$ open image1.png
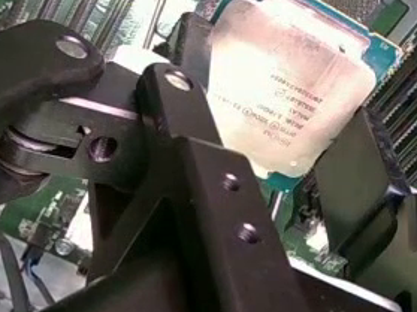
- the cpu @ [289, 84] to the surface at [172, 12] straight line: 0.061 m
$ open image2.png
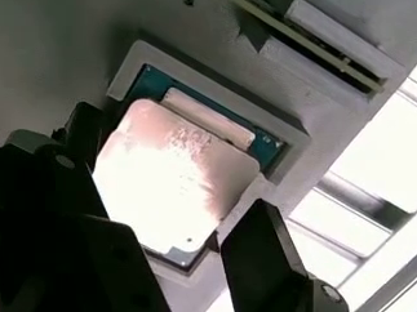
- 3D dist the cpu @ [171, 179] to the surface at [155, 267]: 0.035 m
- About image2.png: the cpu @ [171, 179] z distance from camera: 0.150 m
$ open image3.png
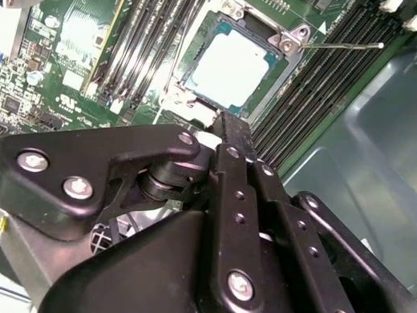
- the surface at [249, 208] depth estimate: 0.093 m
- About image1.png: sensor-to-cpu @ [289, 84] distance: 0.149 m
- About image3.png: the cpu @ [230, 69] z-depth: 0.218 m
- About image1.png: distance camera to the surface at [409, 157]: 0.217 m
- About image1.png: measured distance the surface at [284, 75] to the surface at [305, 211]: 0.086 m
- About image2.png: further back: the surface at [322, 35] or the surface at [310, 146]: the surface at [310, 146]
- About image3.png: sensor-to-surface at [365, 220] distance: 0.179 m
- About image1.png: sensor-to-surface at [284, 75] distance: 0.148 m
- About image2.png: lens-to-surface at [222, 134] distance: 0.150 m
